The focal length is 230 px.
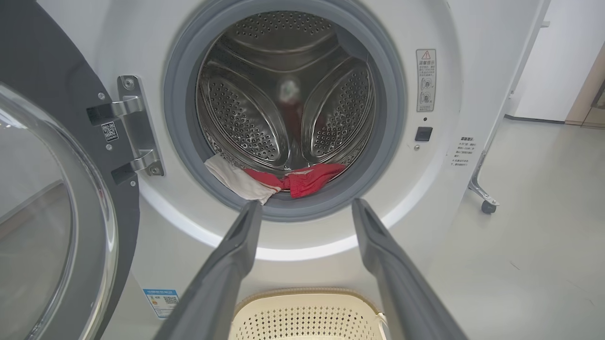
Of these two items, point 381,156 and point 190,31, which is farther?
point 381,156

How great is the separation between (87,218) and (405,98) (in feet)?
1.263

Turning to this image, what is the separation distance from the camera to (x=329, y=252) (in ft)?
1.376

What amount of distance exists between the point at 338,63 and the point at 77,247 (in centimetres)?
57.7

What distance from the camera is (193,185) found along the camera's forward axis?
1.156ft

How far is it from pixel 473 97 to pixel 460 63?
1.92 inches

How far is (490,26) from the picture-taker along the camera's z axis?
0.248 metres

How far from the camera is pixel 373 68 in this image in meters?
0.305

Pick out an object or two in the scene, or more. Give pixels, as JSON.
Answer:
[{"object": "washing machine door", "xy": [61, 226]}]

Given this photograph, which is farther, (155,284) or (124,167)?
(155,284)

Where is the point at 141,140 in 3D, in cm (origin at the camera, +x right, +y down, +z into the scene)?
(-21.8, -5.7, 30.8)

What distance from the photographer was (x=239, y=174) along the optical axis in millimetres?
382

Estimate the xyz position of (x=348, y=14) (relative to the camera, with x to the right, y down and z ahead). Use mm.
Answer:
(53, -191, 256)

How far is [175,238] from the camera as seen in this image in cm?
38.7

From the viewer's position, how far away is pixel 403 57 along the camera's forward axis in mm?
276

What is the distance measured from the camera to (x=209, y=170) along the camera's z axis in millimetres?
347

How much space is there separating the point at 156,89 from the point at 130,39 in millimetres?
57

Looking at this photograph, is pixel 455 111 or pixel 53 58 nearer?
pixel 53 58
